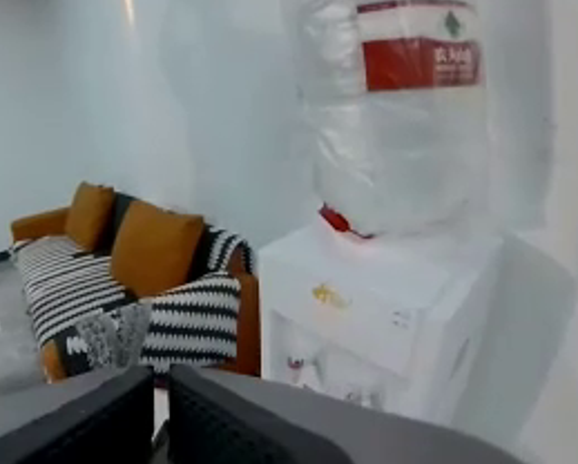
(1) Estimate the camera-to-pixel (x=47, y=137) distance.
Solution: 2240 mm.
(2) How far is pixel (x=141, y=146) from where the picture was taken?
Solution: 1399 mm.
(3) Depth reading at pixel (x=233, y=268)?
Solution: 1075 mm.
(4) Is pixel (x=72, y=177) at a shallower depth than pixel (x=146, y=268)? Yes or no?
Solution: No.
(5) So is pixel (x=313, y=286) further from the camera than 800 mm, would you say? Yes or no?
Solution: No.
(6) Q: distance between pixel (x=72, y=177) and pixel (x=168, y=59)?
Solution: 1927 mm.
